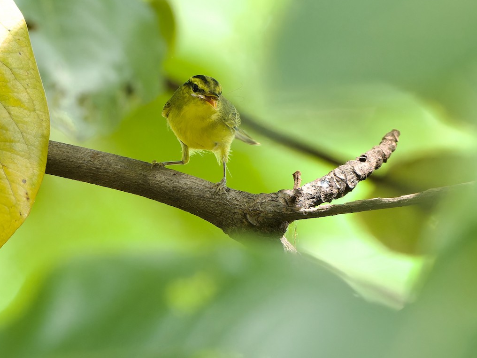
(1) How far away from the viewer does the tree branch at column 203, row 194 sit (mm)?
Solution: Looks like 374 millimetres.
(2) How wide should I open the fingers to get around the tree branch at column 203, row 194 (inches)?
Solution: It measures about 0.9 inches.
